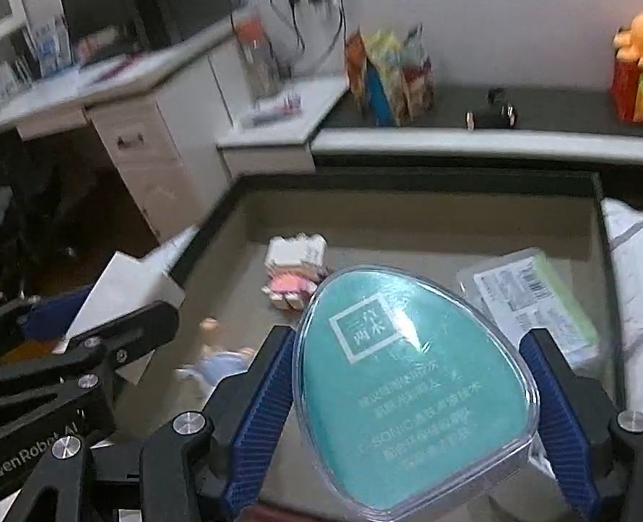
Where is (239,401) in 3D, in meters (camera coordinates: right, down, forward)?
(-0.018, 0.029, 0.088)

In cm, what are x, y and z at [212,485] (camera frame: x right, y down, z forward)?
(-2.0, 3.9, 6.9)

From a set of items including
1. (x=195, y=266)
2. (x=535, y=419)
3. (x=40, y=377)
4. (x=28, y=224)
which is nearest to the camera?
(x=535, y=419)

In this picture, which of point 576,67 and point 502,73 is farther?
point 502,73

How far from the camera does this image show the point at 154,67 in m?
1.00

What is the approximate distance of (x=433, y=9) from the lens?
3.511 feet

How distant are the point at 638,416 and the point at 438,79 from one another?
1320 millimetres

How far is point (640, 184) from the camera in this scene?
32.37 inches

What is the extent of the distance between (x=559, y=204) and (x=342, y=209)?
0.16m

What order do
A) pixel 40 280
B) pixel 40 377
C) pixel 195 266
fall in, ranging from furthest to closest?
pixel 40 280, pixel 195 266, pixel 40 377

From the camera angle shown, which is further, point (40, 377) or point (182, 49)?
point (182, 49)

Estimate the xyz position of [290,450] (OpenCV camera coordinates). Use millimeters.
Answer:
(-21, 107, 238)

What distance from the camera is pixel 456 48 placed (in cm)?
112.6

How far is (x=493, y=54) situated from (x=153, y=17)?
0.98 meters

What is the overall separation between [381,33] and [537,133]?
488 millimetres

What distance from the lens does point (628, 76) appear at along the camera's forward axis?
0.80m

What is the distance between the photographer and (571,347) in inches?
7.70

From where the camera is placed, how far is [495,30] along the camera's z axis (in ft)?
3.42

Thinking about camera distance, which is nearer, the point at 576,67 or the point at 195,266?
the point at 195,266

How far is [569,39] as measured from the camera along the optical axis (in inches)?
37.95

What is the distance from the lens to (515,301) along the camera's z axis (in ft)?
0.74

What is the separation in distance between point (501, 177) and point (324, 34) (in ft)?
3.83

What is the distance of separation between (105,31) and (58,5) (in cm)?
62.8
